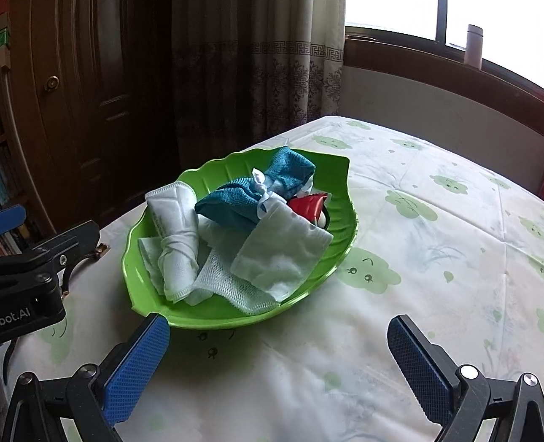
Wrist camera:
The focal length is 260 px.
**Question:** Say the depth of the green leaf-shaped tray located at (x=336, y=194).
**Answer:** ~26.1 cm

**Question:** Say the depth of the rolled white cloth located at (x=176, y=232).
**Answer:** ~18.2 cm

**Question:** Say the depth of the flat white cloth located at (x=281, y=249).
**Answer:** ~17.1 cm

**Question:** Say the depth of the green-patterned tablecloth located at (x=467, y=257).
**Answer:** ~21.0 cm

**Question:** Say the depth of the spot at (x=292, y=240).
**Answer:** ~17.1 cm

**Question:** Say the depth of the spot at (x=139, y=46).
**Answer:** ~90.4 cm

